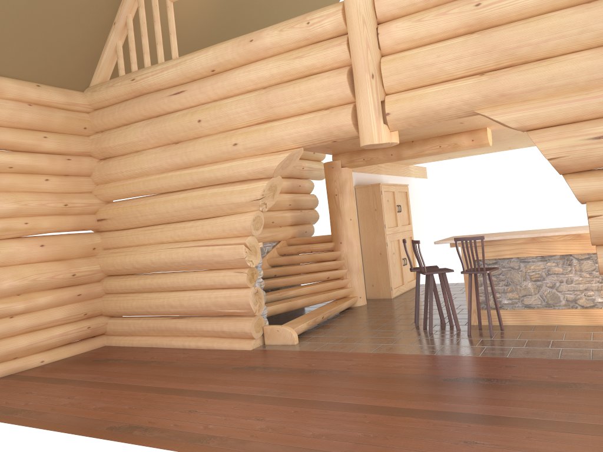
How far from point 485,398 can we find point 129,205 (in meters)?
6.33

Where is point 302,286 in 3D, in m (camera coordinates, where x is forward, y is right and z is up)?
(9.79, 0.03, -1.13)

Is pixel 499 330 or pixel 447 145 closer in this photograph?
pixel 499 330

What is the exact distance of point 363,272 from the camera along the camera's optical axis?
36.5 ft

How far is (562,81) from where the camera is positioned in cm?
539

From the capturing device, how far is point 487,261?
295 inches

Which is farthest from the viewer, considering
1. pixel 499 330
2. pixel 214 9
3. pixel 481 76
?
pixel 214 9

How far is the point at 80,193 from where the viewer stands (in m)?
8.89

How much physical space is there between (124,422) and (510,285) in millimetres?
5313

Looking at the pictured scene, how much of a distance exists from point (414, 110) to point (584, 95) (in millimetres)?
1766

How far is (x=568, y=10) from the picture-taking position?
536 centimetres

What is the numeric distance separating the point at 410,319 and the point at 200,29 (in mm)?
6791

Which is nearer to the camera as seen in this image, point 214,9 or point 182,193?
point 182,193

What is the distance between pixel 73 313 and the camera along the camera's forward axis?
8.51m

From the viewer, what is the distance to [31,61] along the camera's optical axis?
804 centimetres

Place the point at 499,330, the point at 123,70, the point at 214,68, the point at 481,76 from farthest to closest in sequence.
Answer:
the point at 123,70, the point at 214,68, the point at 499,330, the point at 481,76

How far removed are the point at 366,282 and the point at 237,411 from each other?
6439mm

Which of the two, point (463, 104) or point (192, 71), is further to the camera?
point (192, 71)

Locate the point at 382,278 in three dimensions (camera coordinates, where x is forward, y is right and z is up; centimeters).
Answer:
(1090, 169, -110)

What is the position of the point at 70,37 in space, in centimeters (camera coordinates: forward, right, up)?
(829, -367, 299)

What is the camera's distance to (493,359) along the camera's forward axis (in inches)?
227

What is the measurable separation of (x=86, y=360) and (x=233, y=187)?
3.48 m

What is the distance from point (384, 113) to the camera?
6.48m
